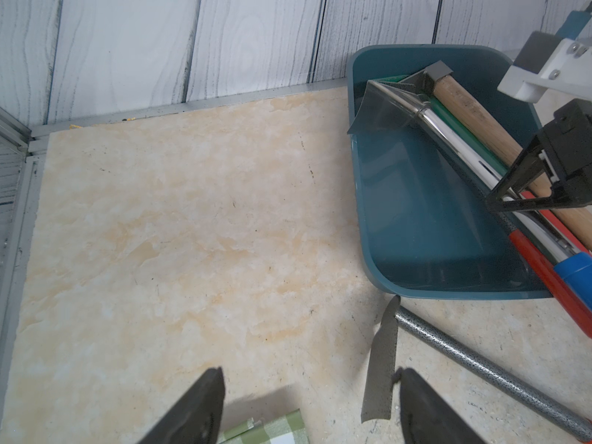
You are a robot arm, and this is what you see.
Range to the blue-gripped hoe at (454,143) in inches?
12.0
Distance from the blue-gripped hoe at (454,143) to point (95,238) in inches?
19.0
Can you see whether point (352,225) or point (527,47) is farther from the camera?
point (352,225)
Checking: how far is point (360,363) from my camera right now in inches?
11.1
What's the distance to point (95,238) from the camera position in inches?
13.7
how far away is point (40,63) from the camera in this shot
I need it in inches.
14.8
